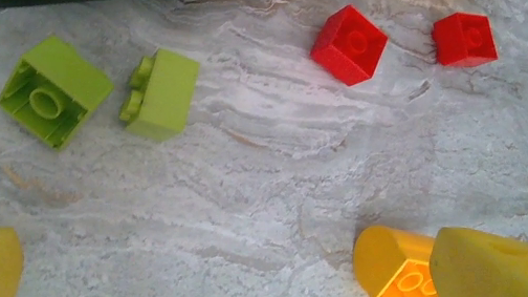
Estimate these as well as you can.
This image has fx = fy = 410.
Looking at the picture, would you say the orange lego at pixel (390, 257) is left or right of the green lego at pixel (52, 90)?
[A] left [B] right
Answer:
B
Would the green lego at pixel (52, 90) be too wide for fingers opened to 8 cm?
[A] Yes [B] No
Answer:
B
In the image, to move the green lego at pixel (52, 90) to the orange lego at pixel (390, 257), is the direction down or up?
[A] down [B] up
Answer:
A
